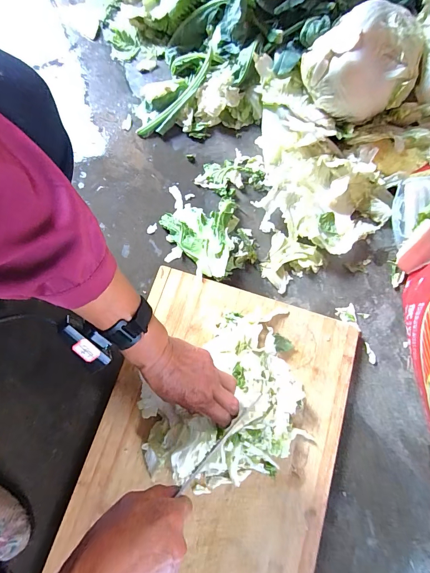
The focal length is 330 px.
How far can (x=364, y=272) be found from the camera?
0.610m

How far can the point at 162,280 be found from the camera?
583mm

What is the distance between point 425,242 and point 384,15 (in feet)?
1.259

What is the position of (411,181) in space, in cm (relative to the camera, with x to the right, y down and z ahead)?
(35.3, -19.0, 58.1)

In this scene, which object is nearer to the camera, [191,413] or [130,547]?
[130,547]

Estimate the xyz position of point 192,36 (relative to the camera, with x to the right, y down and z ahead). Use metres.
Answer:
(-0.050, -0.551, 0.681)

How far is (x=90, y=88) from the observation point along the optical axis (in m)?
0.712

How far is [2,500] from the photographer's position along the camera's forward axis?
19.62 inches

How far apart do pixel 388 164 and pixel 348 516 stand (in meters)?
0.596

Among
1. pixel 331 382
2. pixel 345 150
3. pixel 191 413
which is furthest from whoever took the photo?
pixel 345 150

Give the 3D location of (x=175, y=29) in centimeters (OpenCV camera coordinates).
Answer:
(-8.8, -56.6, 67.9)

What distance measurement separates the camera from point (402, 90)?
55.1 cm

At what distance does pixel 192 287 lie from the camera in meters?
0.580

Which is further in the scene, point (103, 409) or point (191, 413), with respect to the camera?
point (103, 409)

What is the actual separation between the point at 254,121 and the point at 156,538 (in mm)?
704

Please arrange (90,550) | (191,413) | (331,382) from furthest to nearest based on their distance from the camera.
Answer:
(331,382) > (191,413) > (90,550)

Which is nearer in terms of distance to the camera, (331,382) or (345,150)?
(331,382)

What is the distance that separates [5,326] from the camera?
23.51 inches

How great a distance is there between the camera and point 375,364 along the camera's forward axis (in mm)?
572

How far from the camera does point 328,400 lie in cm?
53.9

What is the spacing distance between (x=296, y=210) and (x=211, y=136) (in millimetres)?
242

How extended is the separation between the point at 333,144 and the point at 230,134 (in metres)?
0.212

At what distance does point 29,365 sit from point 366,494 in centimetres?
59.6
